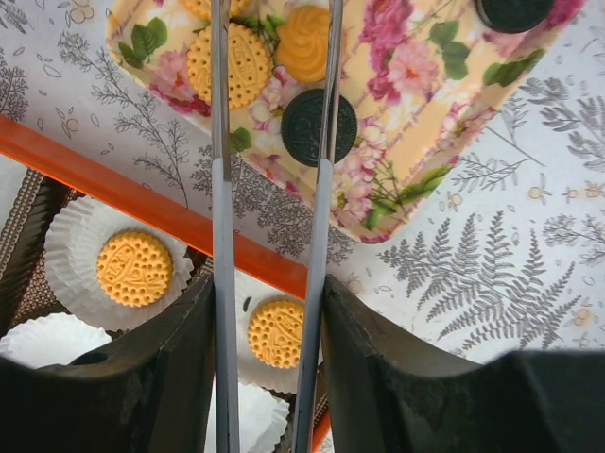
If I nudge the black cookie seen at (302, 118) closer to the orange cookie seen at (135, 263), which way does it travel in the photo, right or left?
left

Does moving the orange cookie seen at (135, 263) rightward, as the camera sees it, eat into the gap between it and the black cookie seen at (302, 118)?
yes

